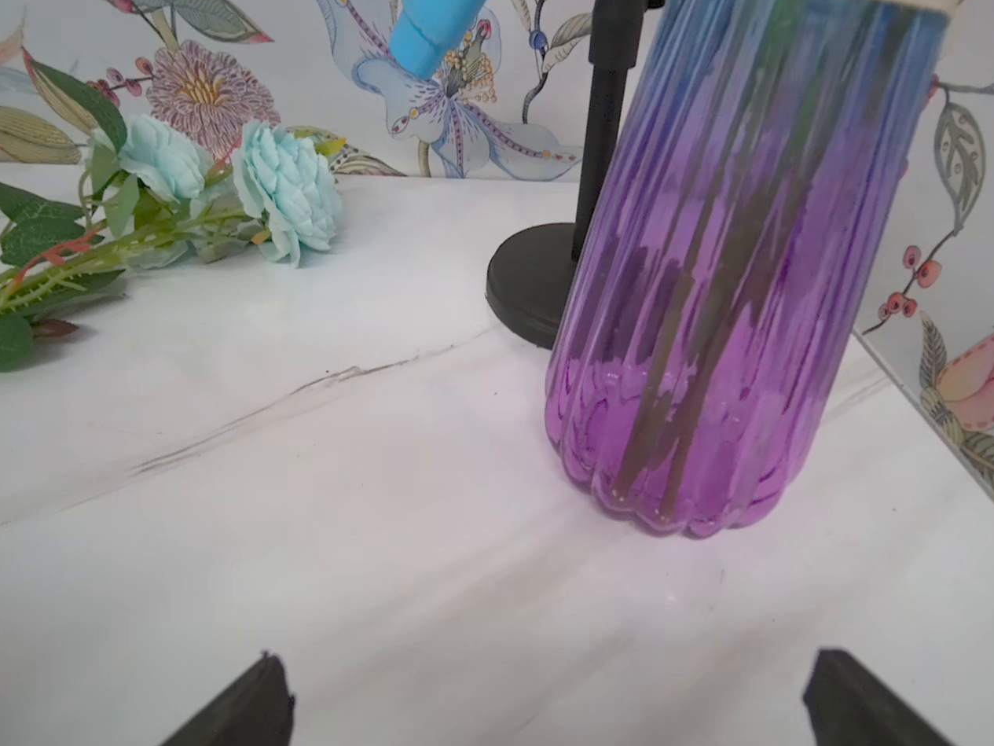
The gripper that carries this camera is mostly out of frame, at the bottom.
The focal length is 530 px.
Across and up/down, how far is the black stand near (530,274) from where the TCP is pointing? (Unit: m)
0.012 metres left, 0.010 metres up
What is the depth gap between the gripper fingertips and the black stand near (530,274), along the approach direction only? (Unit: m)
about 0.238 metres
